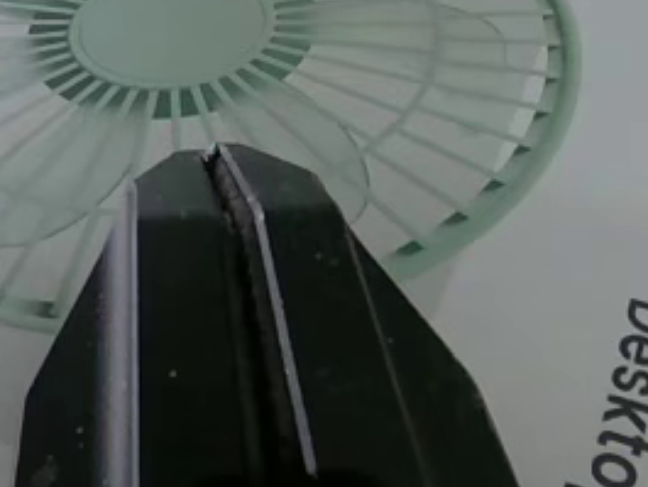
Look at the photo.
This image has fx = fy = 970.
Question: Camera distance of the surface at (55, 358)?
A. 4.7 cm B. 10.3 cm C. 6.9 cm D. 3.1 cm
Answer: C

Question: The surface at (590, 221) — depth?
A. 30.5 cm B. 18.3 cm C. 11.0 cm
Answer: C

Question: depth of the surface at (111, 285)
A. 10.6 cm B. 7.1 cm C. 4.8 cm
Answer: B

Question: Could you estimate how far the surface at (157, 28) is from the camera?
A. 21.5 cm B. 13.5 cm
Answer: B

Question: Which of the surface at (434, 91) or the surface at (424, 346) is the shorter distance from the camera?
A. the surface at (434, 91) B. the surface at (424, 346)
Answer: B

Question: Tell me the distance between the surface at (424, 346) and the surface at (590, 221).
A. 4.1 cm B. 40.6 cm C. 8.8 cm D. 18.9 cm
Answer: A

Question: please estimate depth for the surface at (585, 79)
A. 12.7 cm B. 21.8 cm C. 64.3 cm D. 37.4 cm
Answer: A

